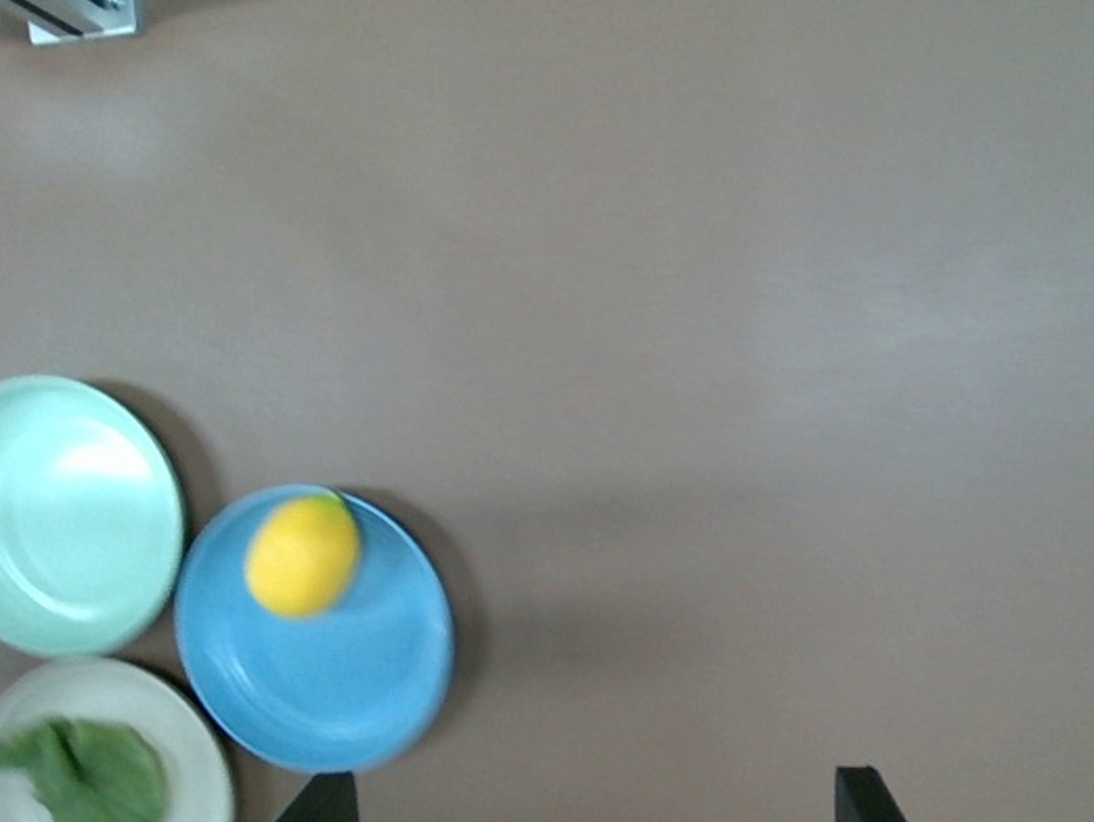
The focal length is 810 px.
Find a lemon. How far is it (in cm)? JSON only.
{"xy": [304, 556], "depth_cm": 50.5}
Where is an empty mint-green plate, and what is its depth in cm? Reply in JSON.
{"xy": [61, 514], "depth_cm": 58.9}
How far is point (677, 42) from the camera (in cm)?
50.3
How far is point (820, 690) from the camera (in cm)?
52.6
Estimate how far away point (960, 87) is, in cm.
48.3
